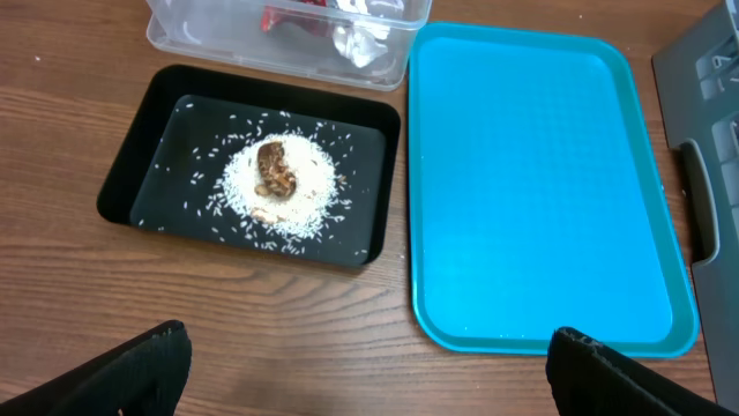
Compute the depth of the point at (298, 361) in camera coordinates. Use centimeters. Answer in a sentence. The point at (298, 361) appears at a camera distance of 34.9 centimeters.
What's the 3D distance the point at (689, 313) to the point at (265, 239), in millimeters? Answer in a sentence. Measured point to point, the point at (689, 313) and the point at (265, 239) are 450 millimeters apart.
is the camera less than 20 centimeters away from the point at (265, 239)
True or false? False.
